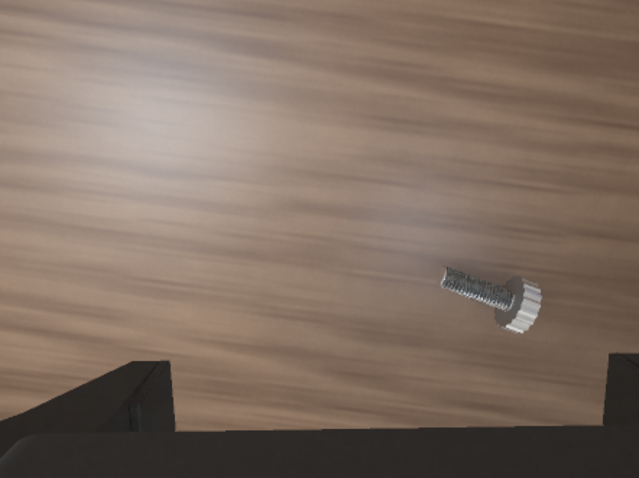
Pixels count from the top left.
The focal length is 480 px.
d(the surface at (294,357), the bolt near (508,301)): 82 mm
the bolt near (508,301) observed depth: 167 mm
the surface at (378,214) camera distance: 174 mm
